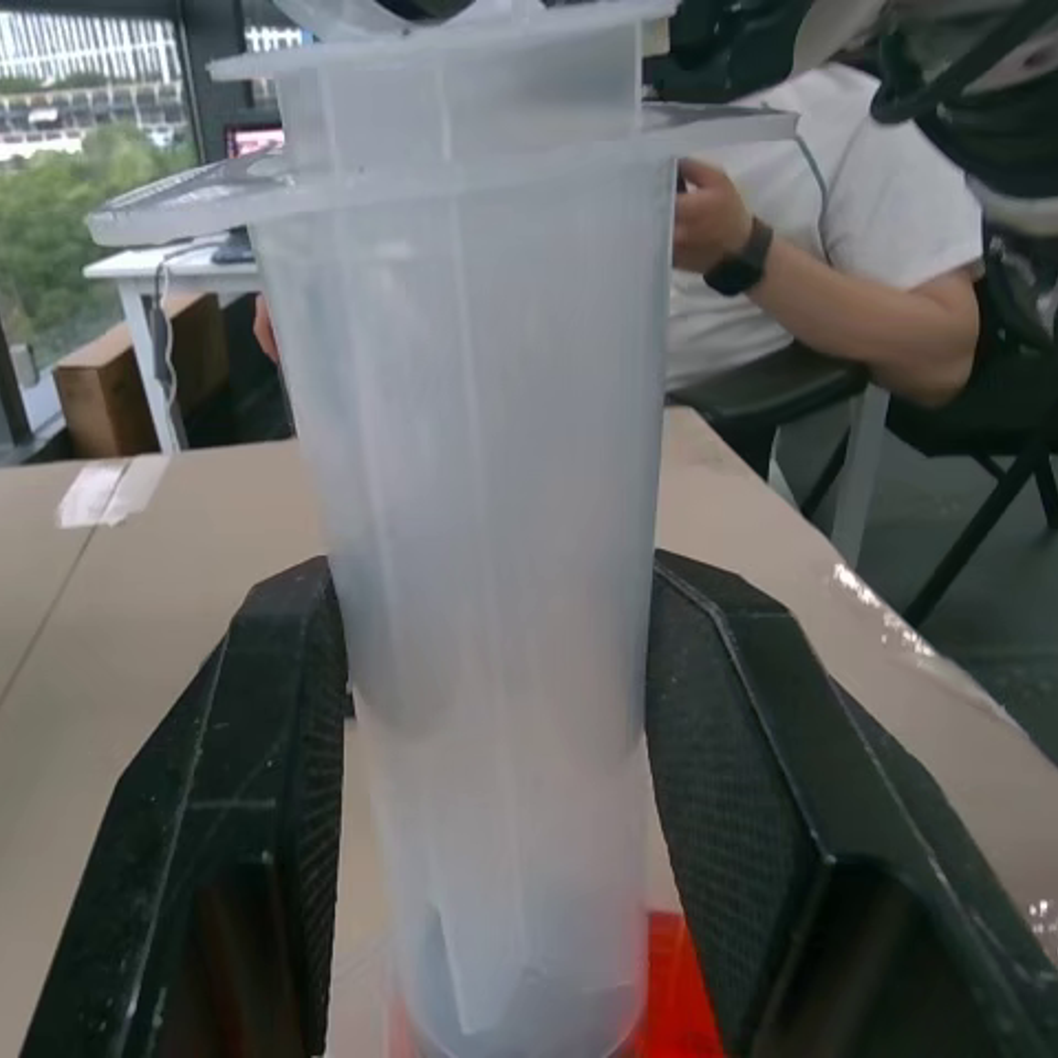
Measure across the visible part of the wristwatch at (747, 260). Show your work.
Real size ≈ 7.0 cm
Endpoints: (718, 292), (772, 233)
Size in the image = √((772 - 718)² + (292 - 233)²) = 80 px
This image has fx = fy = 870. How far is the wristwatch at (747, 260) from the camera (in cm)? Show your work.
Distance from the camera = focal length · real size / size in the image = 870 · 7.0 / 80 = 76.1 cm
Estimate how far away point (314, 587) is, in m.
0.09
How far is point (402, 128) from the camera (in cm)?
6.8
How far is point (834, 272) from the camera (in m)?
0.85
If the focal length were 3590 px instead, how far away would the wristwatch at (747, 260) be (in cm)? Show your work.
Distance from the camera = focal length · real size / size in the image = 3590 · 7.0 / 80 = 314.1 cm
